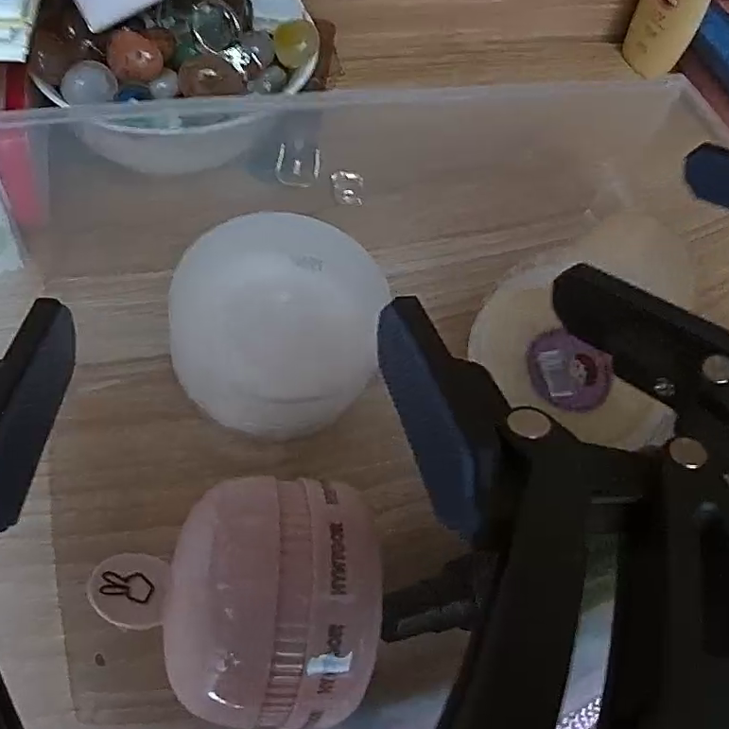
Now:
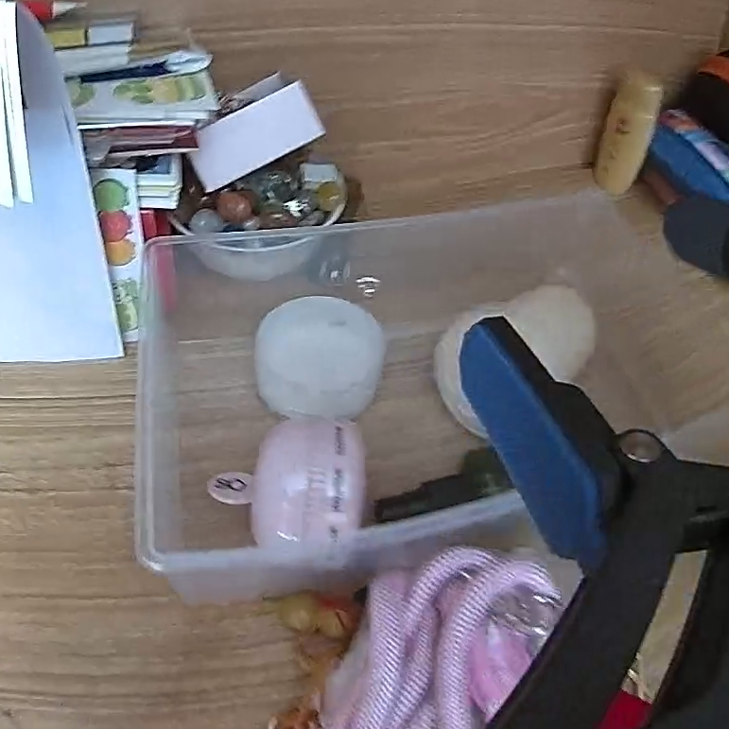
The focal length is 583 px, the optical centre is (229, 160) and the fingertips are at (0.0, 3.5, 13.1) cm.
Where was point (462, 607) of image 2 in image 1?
out of view
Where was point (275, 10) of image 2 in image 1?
out of view
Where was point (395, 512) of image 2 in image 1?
[417, 623]
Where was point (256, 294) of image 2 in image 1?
[175, 197]
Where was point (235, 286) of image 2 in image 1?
[141, 186]
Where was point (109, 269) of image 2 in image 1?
out of view
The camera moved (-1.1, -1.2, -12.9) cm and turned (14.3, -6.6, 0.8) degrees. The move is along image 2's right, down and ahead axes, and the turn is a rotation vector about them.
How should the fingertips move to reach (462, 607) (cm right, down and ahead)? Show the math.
Match in image 1: out of view, so can't triangulate
Depth by eye ≈ 14.2 cm
Right of the camera ≈ 7.9 cm
Down from the camera ≈ 15.1 cm
From the fingertips = (right, down, depth) − fingertips = (7.9, 15.1, 14.2) − (0.0, 3.5, 13.1) = (7.9, 11.6, 1.1) cm
Is that point where the fingertips would close? no
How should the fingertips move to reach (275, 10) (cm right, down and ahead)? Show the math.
Match in image 1: out of view, so can't triangulate
Depth by eye ≈ 35.2 cm
Right of the camera ≈ 2.9 cm
Down from the camera ≈ -9.3 cm
From the fingertips = (right, down, depth) − fingertips = (2.9, -9.3, 35.2) − (0.0, 3.5, 13.1) = (2.9, -12.8, 22.1) cm
Is that point where the fingertips would close? no
